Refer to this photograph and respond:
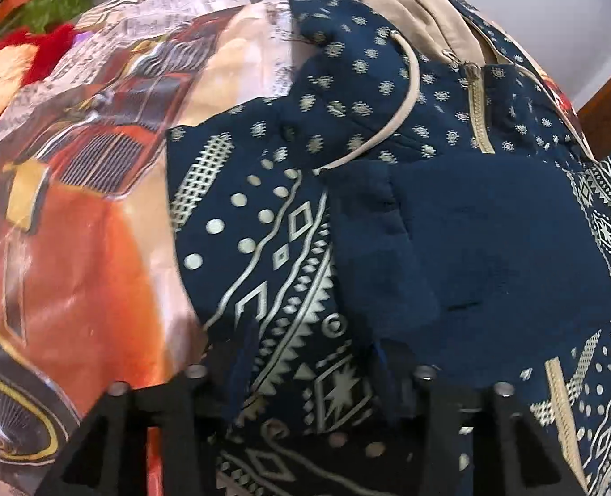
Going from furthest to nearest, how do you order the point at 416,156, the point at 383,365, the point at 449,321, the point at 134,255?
the point at 416,156 > the point at 134,255 > the point at 449,321 > the point at 383,365

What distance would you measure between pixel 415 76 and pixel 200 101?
6.00 inches

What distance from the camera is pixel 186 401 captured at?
0.065 meters

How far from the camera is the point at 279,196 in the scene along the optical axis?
15.1cm

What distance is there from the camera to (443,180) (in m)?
0.126

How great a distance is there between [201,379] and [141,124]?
0.543ft

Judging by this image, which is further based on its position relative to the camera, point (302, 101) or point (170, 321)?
point (302, 101)

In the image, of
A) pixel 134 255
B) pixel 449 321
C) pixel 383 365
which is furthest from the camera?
pixel 134 255

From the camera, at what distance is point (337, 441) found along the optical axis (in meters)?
0.103

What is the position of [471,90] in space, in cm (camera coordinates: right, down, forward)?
(13.0, -12.5, 16.1)

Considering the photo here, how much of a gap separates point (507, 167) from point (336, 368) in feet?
0.472

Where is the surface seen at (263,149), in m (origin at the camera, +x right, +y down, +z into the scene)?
(-0.028, -0.065, 0.173)

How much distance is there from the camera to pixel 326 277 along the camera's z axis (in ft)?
0.424

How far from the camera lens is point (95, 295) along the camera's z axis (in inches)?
4.26

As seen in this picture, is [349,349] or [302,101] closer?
[349,349]

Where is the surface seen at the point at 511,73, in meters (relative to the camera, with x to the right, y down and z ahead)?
(0.164, -0.140, 0.138)

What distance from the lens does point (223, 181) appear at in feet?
0.463

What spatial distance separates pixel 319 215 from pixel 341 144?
0.175 ft

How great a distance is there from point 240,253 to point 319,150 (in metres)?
0.086

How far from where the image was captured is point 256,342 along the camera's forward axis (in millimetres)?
104

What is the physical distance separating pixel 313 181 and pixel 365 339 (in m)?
0.098

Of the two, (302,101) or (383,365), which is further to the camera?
(302,101)

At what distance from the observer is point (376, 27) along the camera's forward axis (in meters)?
0.158
